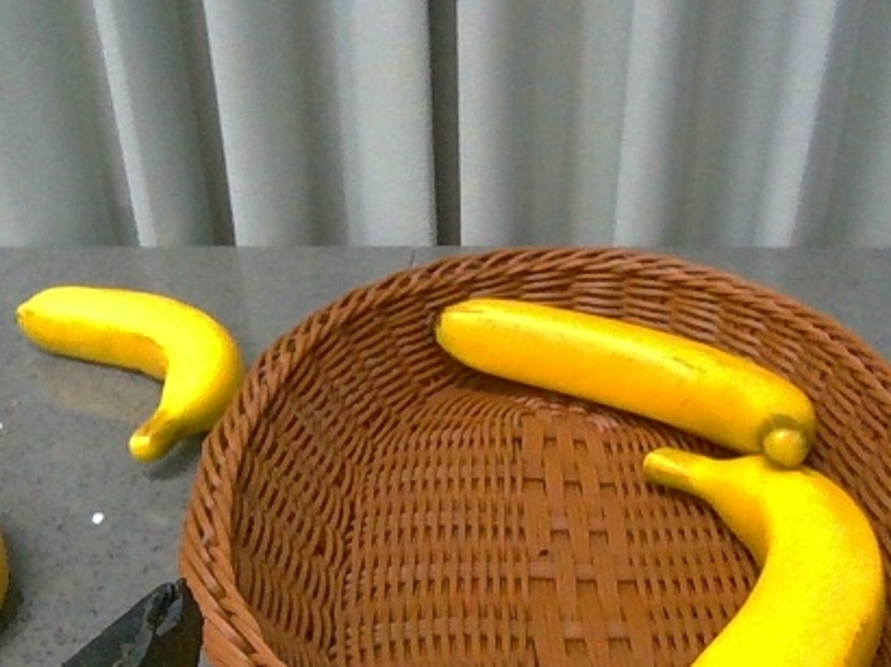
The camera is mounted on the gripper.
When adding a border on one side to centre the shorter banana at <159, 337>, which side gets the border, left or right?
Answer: left
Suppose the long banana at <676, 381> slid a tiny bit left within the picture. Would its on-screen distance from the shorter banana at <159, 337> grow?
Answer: no
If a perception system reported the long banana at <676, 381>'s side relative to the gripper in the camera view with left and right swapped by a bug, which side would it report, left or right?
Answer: left
